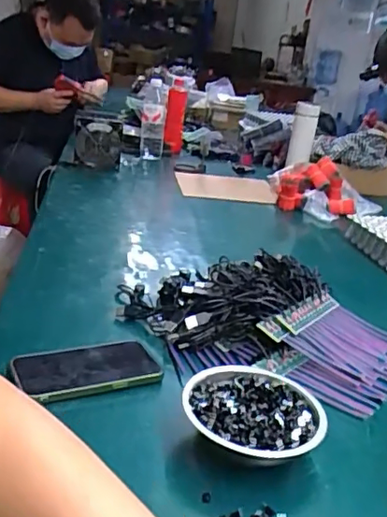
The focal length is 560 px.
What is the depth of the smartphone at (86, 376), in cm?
57.8
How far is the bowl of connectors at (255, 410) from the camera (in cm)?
50.8
